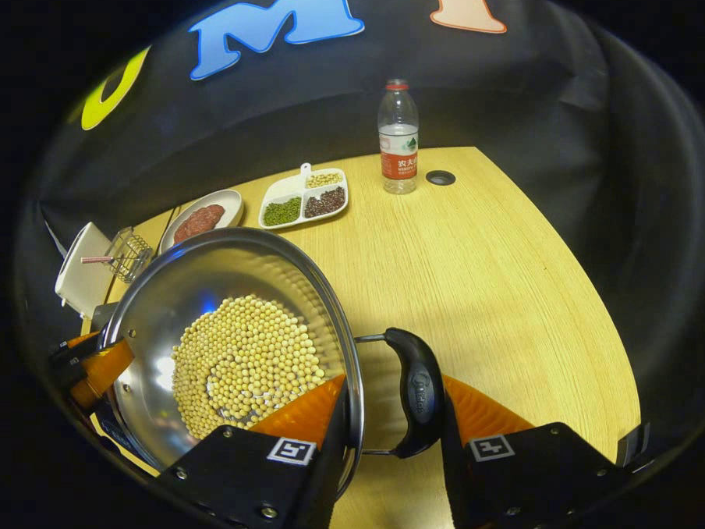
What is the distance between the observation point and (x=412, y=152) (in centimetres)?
32.3

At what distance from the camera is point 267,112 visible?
375 millimetres

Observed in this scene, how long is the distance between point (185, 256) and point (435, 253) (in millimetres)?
274

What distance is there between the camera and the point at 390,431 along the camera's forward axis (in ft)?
0.562

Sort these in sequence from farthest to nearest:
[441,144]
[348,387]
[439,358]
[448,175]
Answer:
[441,144], [448,175], [439,358], [348,387]

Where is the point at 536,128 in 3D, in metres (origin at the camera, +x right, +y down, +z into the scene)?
(0.396, -0.363, 0.371)

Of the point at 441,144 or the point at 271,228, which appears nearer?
the point at 271,228

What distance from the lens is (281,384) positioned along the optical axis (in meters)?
0.163

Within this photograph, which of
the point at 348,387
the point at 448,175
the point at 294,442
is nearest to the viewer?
the point at 294,442

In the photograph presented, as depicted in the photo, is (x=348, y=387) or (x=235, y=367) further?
(x=235, y=367)

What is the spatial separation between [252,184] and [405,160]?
0.342 meters

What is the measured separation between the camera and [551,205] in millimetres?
498

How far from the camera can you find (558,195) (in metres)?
0.472

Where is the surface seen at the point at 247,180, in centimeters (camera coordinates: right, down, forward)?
(-24.2, -21.4, 50.5)

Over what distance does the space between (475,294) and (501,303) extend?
3.2 cm

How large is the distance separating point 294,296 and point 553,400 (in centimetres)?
26.7

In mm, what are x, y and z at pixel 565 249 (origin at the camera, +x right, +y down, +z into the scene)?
(293, -29, 256)

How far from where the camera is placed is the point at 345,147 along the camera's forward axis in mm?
463

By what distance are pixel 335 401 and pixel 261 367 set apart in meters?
0.098

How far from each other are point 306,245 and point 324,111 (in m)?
0.299

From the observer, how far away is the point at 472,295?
24.6 centimetres

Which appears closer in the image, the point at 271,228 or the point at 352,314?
the point at 352,314

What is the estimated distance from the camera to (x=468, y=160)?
1.405ft
